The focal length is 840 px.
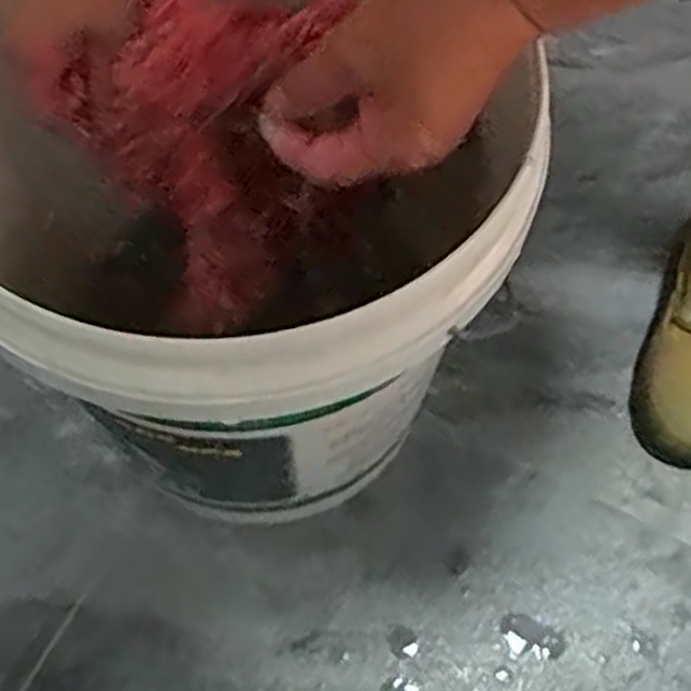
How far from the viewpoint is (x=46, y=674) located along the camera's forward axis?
57.2cm

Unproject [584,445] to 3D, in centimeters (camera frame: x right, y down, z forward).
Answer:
(18.1, 7.4, 64.8)

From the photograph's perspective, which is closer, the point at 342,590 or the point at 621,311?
the point at 342,590

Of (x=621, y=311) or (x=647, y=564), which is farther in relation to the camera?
(x=621, y=311)

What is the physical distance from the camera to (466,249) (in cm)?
32.4

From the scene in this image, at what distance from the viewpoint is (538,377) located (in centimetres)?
68.1

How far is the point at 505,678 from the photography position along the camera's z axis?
0.589 meters

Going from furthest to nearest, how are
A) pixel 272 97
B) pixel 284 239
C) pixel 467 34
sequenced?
pixel 284 239
pixel 272 97
pixel 467 34

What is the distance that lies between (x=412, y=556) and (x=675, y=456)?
0.213 metres

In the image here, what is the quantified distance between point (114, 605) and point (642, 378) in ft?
1.384

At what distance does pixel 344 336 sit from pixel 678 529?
0.417 metres

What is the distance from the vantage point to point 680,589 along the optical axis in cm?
61.3

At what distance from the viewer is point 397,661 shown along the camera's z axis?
23.03 inches

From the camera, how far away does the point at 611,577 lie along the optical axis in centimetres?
61.2

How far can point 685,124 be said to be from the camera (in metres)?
0.779

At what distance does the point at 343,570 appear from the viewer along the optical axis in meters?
0.609

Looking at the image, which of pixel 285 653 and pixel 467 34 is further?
pixel 285 653

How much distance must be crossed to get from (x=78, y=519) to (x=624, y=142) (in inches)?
22.59

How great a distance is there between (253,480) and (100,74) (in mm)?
264

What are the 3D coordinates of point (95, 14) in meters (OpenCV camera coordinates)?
(-0.111, -0.147, 0.362)

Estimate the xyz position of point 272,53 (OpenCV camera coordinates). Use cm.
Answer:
(-3.1, -12.5, 35.0)

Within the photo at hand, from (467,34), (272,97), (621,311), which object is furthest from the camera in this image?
(621,311)

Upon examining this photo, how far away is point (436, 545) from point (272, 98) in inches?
14.86
